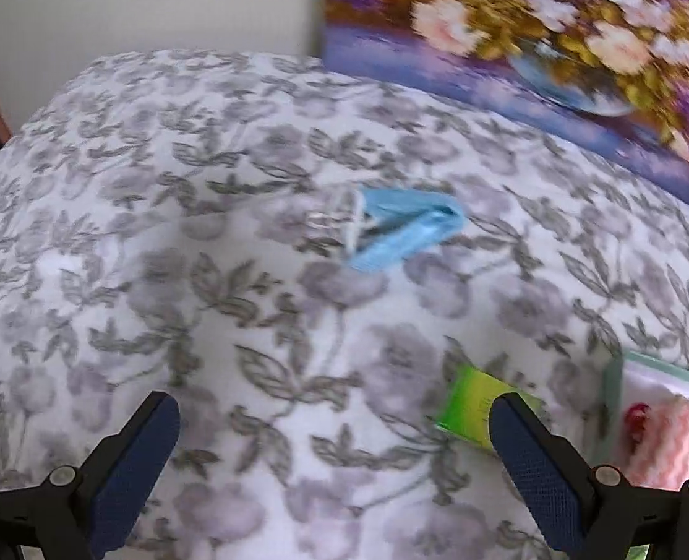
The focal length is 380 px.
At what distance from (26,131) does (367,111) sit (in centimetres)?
56.6

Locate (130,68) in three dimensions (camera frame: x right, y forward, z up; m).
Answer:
(-0.358, 0.494, 0.361)

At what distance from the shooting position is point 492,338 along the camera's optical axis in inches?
10.83

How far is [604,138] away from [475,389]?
1.203 feet

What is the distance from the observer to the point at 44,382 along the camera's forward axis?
247 mm

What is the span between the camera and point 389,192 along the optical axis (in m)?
0.279

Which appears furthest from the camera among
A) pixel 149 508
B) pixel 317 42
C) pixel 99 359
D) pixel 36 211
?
pixel 317 42

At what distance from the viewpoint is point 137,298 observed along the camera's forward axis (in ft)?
0.948

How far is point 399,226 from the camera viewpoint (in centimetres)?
27.5

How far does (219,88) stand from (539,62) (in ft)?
1.301

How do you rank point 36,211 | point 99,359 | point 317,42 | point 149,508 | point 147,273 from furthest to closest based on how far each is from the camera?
point 317,42 > point 36,211 > point 147,273 > point 99,359 > point 149,508

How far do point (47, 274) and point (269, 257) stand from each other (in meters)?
0.239

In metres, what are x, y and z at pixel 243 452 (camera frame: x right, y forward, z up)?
(-0.068, 0.234, -0.117)

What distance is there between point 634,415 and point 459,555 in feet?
0.572

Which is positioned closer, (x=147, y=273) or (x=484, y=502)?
(x=484, y=502)

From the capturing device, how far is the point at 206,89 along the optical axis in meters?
0.438

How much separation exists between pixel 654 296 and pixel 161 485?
46.9cm

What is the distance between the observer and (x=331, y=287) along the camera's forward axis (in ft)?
0.970

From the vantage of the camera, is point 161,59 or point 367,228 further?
point 161,59

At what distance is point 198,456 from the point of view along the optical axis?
0.231 meters

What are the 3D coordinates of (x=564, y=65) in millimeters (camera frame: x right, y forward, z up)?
(251, 326, 243)

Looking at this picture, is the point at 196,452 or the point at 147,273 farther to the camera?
the point at 147,273

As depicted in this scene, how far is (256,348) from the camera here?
0.271m
